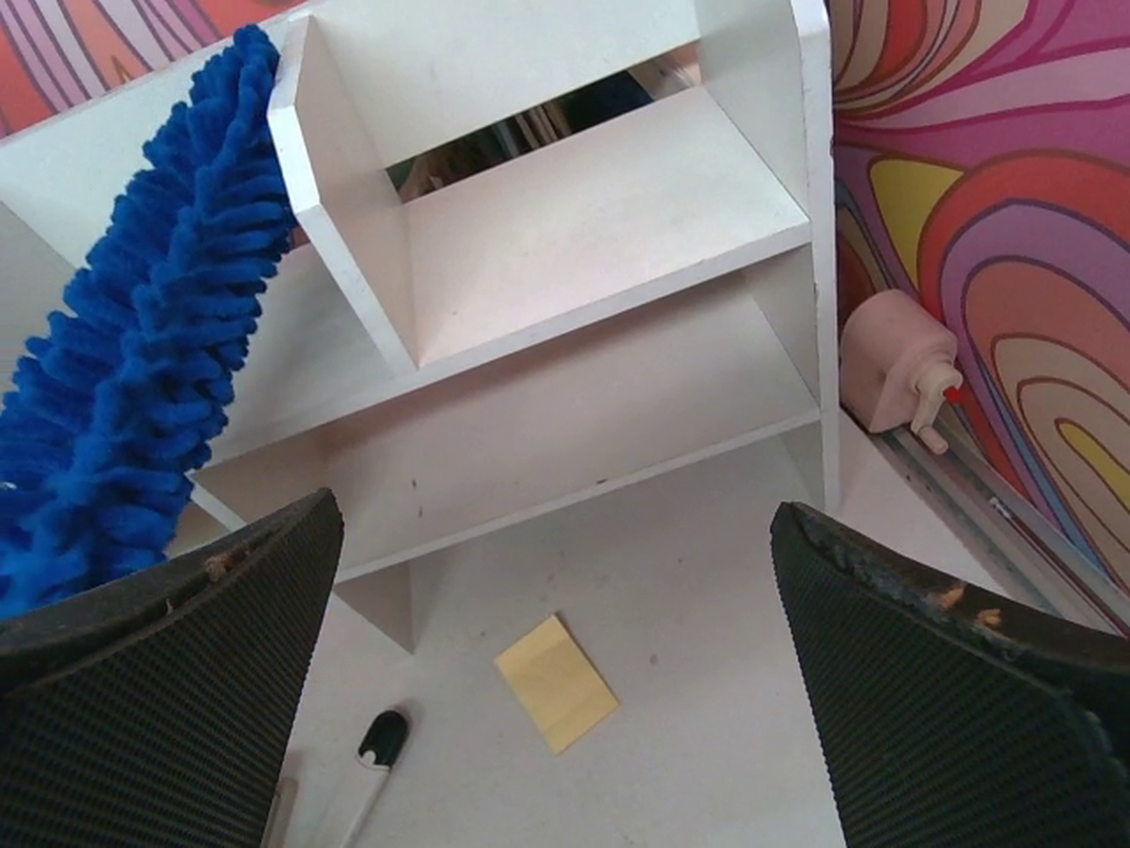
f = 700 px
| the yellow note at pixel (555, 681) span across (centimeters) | 5 |
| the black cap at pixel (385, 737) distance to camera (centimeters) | 46 |
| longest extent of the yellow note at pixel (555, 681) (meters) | 0.08 |
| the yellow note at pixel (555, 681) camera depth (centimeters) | 46 |
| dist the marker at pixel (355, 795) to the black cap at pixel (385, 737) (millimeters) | 38 |
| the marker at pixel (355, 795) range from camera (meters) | 0.45 |
